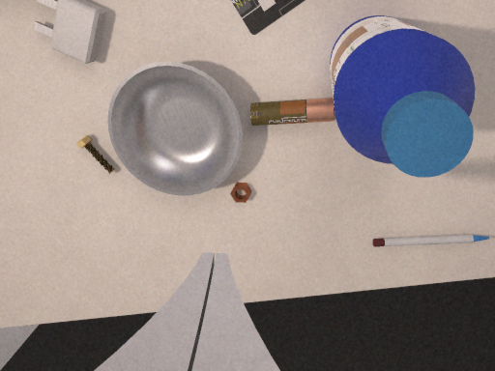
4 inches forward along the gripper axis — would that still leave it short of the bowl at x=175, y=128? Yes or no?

Yes

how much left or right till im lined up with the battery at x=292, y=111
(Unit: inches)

1.9 inches to the right

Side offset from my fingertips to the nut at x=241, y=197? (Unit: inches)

0.3 inches to the right

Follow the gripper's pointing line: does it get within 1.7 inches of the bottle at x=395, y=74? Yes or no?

No

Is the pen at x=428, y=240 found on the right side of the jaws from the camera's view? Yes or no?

Yes

